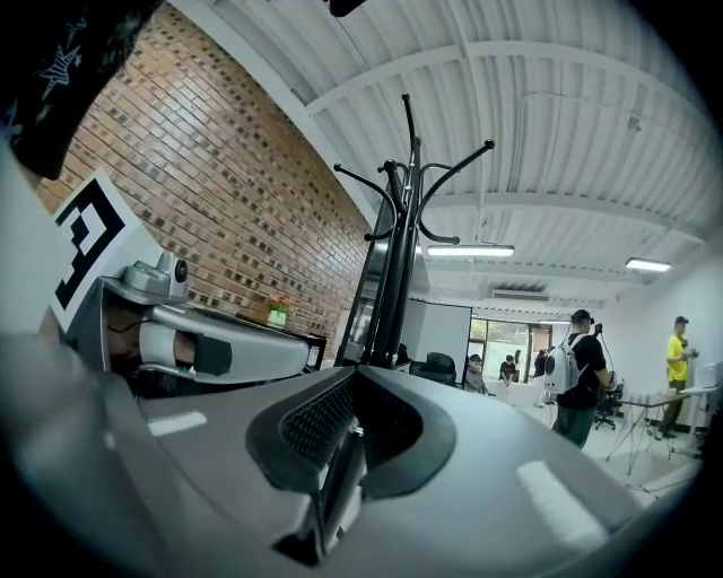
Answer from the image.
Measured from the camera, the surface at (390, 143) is 53.1 inches away.
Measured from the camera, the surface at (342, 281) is 63.9 inches away.
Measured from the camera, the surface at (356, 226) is 69.1 inches away.
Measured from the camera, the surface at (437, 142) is 47.3 inches away.
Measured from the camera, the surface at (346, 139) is 55.0 inches away.
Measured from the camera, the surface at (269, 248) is 38.2 inches away.
